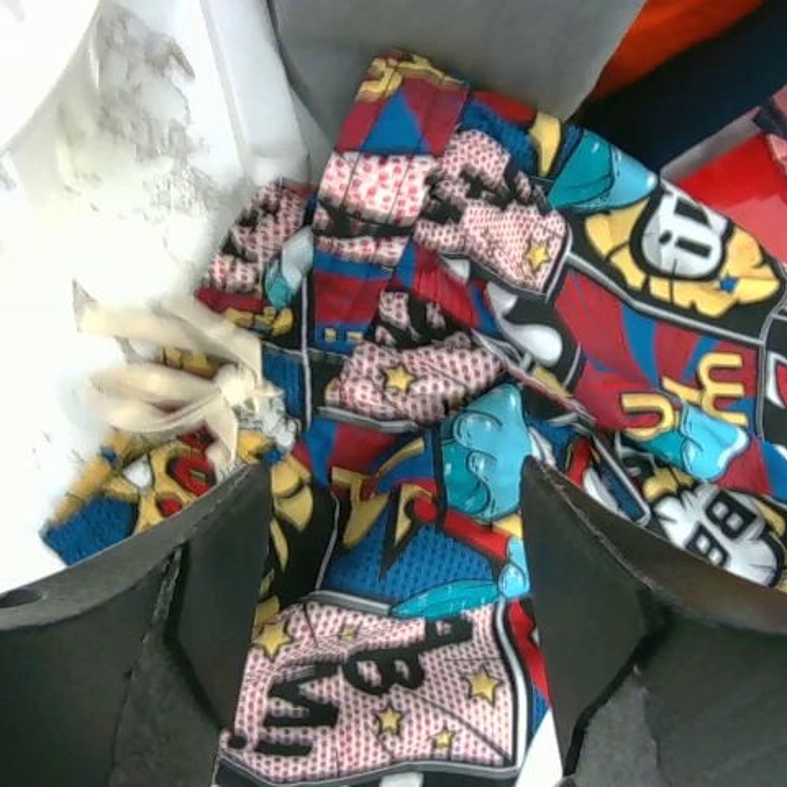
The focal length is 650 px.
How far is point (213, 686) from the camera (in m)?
0.106
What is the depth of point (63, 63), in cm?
15.6
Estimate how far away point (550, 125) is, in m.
0.269
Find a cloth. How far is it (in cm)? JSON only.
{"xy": [656, 118], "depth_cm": 28.5}
